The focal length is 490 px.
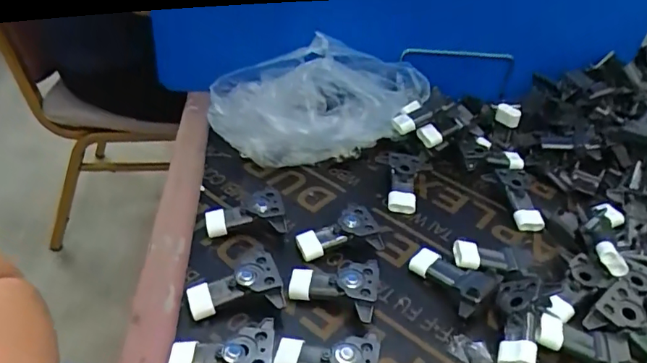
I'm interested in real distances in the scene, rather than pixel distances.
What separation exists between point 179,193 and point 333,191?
0.15 m

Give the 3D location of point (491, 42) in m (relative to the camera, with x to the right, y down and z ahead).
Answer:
(0.204, -0.170, 0.598)

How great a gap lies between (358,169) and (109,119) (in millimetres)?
693

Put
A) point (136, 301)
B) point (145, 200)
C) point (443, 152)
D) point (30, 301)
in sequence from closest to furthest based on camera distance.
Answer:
1. point (30, 301)
2. point (136, 301)
3. point (443, 152)
4. point (145, 200)

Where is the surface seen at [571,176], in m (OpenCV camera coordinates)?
(0.279, -0.006, 0.552)

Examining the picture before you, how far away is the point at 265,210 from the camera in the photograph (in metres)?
0.41

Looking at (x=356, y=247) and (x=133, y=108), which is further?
(x=133, y=108)

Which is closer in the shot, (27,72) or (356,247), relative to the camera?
(356,247)

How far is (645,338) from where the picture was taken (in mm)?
355

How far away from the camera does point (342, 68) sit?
0.45 metres

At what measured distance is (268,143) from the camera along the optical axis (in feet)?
1.54

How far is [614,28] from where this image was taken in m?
0.74

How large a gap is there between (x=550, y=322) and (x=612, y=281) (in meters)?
0.08

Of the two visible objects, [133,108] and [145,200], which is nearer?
[133,108]

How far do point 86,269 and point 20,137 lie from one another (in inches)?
21.95

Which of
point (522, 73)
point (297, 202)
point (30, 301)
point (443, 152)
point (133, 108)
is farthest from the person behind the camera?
point (133, 108)

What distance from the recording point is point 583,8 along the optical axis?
649 millimetres

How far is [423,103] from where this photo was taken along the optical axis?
0.55 metres

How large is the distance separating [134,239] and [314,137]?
1.03 meters

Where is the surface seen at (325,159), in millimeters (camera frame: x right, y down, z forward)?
(2, -23, 505)

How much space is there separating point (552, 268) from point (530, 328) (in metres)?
0.09

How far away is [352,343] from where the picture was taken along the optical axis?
0.32m

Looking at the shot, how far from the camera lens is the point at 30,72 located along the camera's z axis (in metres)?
1.03
